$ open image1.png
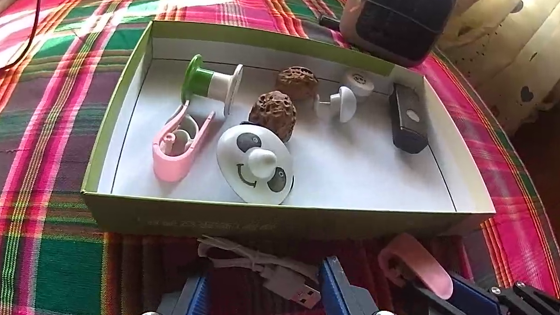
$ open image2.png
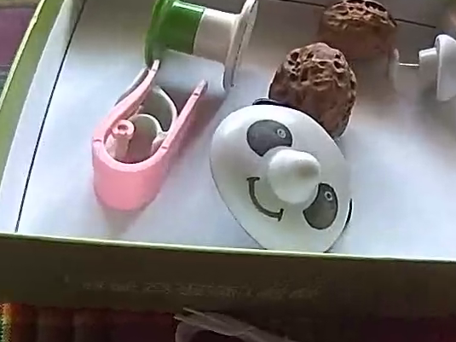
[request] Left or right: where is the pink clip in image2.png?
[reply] left
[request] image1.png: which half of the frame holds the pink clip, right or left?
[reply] left
